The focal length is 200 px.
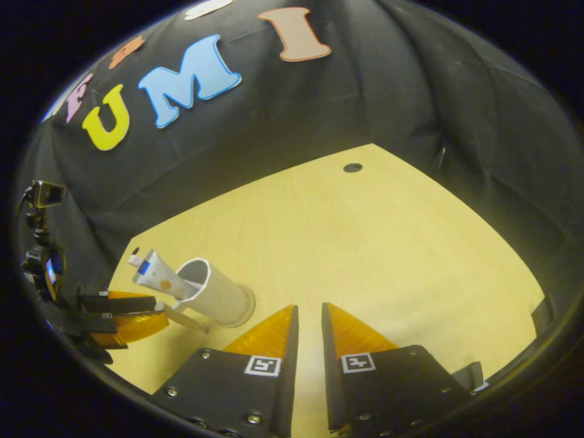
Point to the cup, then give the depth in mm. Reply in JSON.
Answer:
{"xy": [221, 298], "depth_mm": 218}

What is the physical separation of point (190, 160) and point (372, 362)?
2.297 feet

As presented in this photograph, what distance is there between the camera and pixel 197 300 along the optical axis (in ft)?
0.63

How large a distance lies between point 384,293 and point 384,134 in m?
0.54

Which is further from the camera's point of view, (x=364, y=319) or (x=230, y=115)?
(x=230, y=115)

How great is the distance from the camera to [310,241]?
337 millimetres

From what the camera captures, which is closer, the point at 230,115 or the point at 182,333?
the point at 182,333

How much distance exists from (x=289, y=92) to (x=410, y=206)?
17.67 inches

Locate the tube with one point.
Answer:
[157, 277]

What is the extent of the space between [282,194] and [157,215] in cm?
59.1

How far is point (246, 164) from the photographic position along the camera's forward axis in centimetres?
60.6

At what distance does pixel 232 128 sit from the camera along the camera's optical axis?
1.699 feet

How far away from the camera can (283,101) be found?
46.7 centimetres

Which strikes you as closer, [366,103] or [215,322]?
[215,322]

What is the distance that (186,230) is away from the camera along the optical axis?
537 millimetres

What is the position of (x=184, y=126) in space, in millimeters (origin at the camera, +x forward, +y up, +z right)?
(495, 332, -333)

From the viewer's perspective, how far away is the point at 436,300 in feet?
0.57

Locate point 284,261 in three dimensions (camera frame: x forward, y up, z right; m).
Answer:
(0.318, -0.078, -0.012)

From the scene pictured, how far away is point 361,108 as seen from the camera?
478 millimetres
